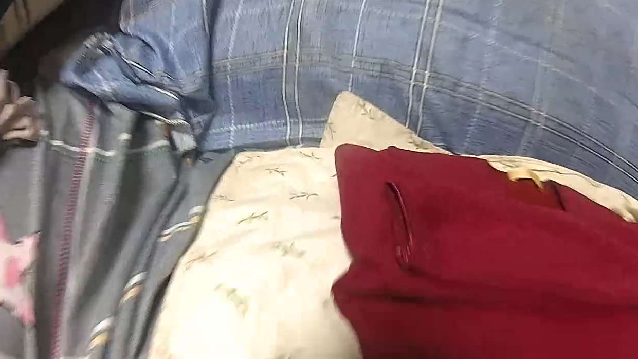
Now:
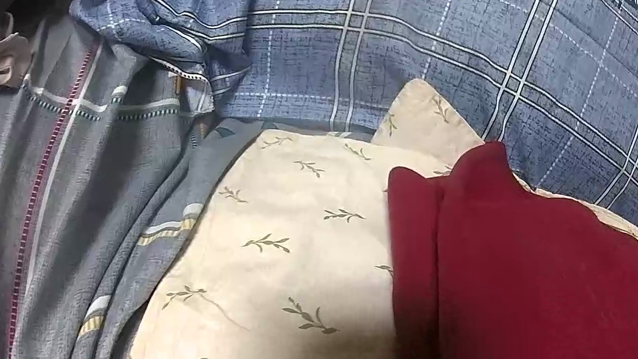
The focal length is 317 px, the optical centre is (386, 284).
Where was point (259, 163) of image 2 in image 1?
[238, 176]
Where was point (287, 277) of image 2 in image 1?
[271, 237]
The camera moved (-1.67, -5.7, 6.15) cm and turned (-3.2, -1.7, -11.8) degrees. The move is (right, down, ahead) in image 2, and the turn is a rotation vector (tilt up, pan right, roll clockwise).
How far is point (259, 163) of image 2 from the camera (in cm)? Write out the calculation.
Same point in image 1: (238, 176)
Lens distortion: too large to triangulate
Estimated depth ≈ 19.9 cm
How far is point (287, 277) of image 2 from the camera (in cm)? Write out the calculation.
Same point in image 1: (271, 237)
Lens distortion: too large to triangulate
Estimated depth ≈ 15.0 cm
